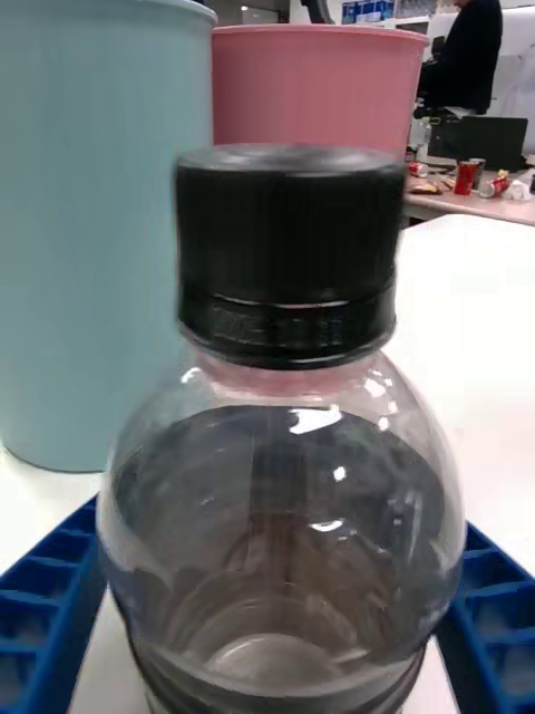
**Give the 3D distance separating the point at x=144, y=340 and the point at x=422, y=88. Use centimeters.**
Approximately 297.0 centimeters

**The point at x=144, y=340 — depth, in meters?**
Approximately 0.224 meters

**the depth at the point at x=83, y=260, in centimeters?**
Approximately 19.0 centimeters

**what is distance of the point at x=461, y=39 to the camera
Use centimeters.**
Approximately 238.4 centimeters

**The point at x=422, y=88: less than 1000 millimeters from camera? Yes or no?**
No

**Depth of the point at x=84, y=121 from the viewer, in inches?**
Approximately 6.5 inches

